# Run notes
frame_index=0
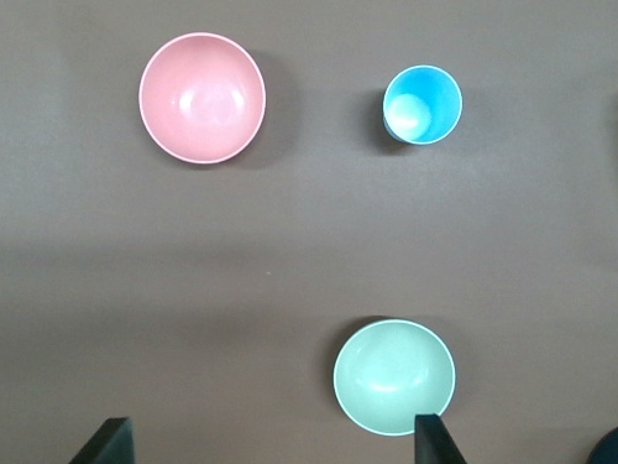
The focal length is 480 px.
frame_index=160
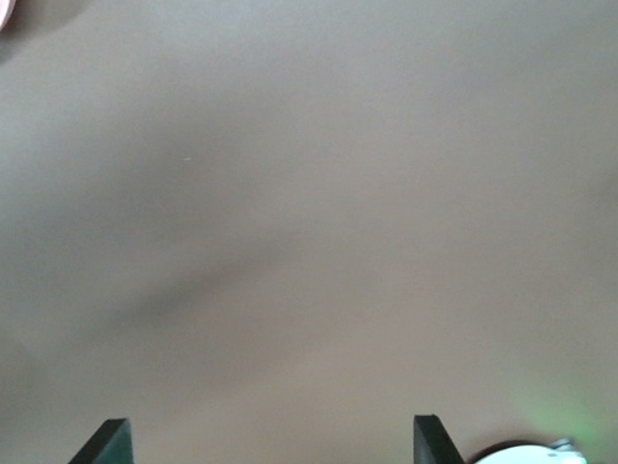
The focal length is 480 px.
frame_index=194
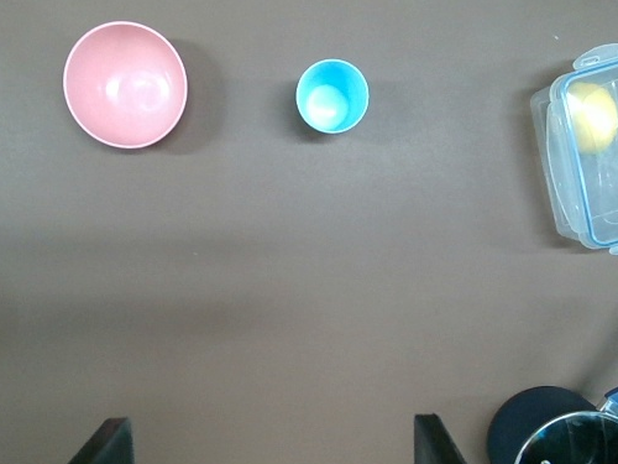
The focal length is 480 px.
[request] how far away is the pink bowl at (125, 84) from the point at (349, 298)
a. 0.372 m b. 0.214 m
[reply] a. 0.372 m
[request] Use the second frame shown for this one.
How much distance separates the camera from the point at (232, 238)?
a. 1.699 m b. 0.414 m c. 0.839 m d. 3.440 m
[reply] b. 0.414 m
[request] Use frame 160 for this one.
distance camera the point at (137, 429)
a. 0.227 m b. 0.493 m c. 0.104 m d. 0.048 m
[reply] b. 0.493 m
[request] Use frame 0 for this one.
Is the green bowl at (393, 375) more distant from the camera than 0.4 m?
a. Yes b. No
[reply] a. Yes
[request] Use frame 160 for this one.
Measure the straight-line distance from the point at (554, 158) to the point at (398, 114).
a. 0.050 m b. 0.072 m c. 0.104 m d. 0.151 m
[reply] d. 0.151 m
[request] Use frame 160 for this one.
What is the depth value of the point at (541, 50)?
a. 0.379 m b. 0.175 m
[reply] a. 0.379 m
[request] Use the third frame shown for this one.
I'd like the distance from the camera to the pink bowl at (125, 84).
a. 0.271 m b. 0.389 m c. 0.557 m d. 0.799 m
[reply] c. 0.557 m
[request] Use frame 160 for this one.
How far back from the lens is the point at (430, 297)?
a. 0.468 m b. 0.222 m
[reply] a. 0.468 m
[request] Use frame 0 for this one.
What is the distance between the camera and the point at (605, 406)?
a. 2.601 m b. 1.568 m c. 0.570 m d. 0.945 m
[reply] c. 0.570 m
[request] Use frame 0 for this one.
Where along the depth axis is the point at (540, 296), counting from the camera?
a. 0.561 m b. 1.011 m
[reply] a. 0.561 m
